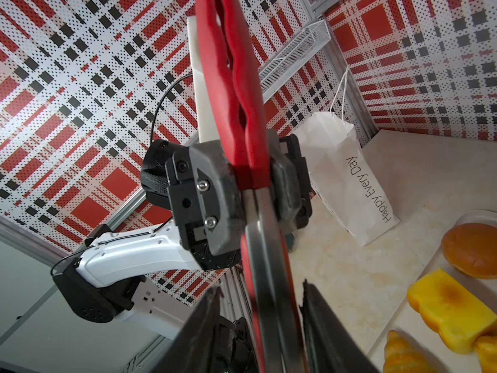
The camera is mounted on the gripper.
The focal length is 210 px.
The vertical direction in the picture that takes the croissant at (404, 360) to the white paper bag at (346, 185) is up.
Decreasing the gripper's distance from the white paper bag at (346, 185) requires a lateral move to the right.
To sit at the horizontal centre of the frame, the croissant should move left.
